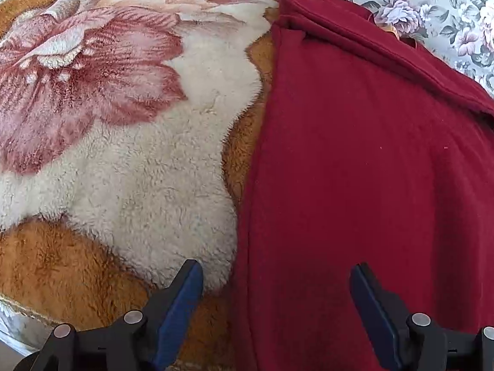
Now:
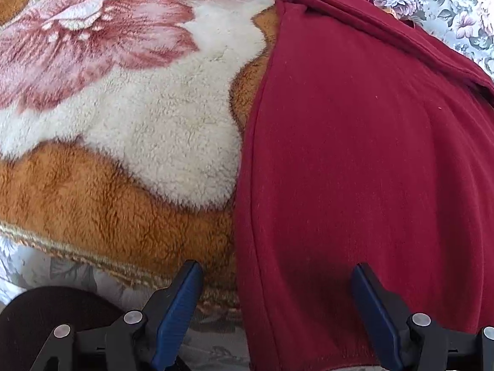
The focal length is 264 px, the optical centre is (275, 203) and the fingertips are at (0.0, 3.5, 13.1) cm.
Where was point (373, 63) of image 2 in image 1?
[376, 100]
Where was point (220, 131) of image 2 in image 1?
[213, 206]
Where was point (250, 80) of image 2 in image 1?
[245, 136]
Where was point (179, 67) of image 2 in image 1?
[165, 122]
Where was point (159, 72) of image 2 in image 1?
[144, 129]
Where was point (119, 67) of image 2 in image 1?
[100, 123]
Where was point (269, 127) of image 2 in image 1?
[266, 192]
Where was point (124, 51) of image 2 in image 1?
[106, 102]
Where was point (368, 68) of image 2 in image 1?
[371, 108]
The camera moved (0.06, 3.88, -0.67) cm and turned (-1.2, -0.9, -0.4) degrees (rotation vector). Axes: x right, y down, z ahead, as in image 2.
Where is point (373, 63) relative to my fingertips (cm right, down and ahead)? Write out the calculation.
Same point in image 1: (376, 100)
Lens distortion: too large to triangulate
Estimated depth ≈ 20.8 cm
Right of the camera ≈ 9.1 cm
Down from the camera ≈ -13.1 cm
From the fingertips = (right, down, depth) − fingertips = (9.1, -13.1, 20.8) − (0.0, 3.5, 13.1) = (9.1, -16.6, 7.7) cm
Would closing now pinch that exact spot? no
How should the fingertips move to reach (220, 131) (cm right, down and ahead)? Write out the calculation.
Same point in image 1: (213, 206)
Lens distortion: small
Without the rotation = (213, 206) rotated by (1.2, 0.9, 0.4) degrees = (217, 200)
Shift in y = 200 − 131 = 69 px
Pixels from centre = 200 − 203 = -3 px
Depth = (focal length × move down − pixels from centre × move ahead) ÷ shift = (264 × 3.88 − (-3) × (-0.67)) ÷ 69 = (1024.32 − 2.01) ÷ 69 = 1022.31 ÷ 69 = 14.8 cm
Right of the camera ≈ -3.2 cm
Down from the camera ≈ -4.3 cm
From the fingertips = (right, down, depth) − fingertips = (-3.2, -4.3, 14.8) − (0.0, 3.5, 13.1) = (-3.2, -7.8, 1.7) cm
Would closing now pinch that exact spot? no
